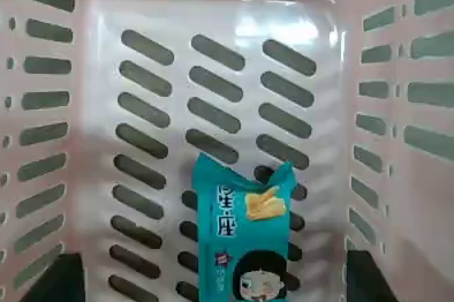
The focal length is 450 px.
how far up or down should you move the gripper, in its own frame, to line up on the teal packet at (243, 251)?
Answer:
Go 0.031 m down.
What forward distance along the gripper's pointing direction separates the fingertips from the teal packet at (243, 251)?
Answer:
0.068 m more.
